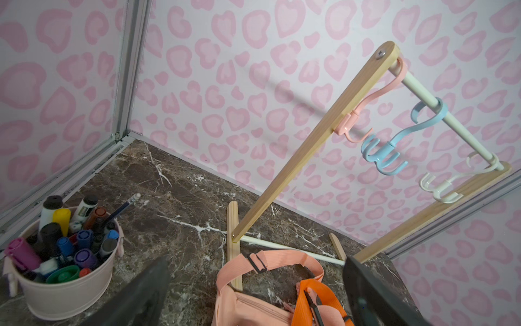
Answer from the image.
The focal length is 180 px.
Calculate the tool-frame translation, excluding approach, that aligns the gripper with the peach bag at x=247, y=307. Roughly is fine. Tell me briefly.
It's 0.01 m to the left and 0.30 m down.
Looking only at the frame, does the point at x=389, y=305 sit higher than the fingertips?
No.
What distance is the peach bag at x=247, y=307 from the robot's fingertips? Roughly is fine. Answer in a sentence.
Measured from the fingertips, the peach bag at x=247, y=307 is 0.32 m away.
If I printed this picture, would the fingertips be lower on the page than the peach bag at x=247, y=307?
No.
